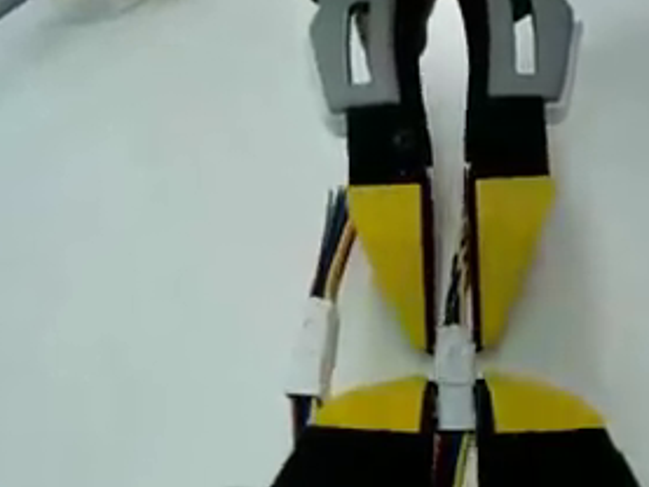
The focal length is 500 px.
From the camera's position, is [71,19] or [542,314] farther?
[71,19]

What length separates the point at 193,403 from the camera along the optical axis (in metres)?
0.150

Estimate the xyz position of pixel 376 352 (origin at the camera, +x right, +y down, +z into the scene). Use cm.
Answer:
(1.4, 3.3, 14.8)

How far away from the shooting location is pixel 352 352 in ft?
0.494

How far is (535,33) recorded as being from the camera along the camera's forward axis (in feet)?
0.397

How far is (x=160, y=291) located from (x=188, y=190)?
0.198 feet

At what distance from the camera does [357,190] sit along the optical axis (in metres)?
0.132

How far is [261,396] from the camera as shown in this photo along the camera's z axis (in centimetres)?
14.7

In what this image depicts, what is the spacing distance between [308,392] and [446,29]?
26.1 cm

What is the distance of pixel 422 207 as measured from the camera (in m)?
0.129

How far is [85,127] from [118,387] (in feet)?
0.711

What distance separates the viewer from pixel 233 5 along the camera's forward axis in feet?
1.430

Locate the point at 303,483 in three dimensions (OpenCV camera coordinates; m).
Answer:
(-0.006, 0.039, 0.074)

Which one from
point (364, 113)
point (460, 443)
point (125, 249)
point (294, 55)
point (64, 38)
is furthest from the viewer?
point (64, 38)

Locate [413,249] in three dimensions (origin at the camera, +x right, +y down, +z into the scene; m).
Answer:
(0.023, 0.002, 0.129)

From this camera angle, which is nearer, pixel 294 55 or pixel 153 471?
pixel 153 471

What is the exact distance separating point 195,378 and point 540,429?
11.0 centimetres

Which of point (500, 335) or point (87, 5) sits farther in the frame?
point (87, 5)

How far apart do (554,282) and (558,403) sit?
0.069 metres

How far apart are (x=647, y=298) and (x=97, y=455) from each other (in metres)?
0.185

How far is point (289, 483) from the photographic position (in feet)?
0.241

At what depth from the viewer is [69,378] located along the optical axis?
0.166 m

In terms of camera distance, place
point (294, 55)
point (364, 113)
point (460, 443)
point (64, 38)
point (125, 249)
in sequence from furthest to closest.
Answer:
point (64, 38) > point (294, 55) > point (125, 249) > point (364, 113) > point (460, 443)
